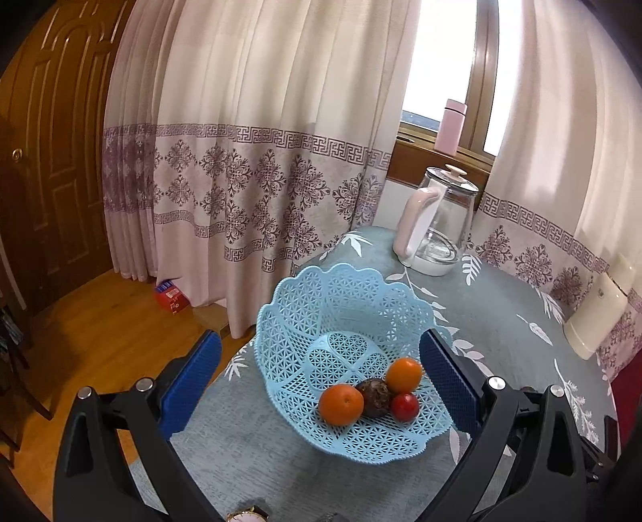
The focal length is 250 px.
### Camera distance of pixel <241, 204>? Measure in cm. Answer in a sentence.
The estimated depth of pixel <241, 204> from the camera is 73.4 cm.

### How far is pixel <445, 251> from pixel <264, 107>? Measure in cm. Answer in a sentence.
Measured point to point, pixel <445, 251> and pixel <264, 107> are 60.9 cm apart.

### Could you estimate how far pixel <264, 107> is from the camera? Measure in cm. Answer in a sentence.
From the viewpoint of this photo, pixel <264, 107> is 59.5 cm away.

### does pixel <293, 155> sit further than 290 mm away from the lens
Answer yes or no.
Yes.

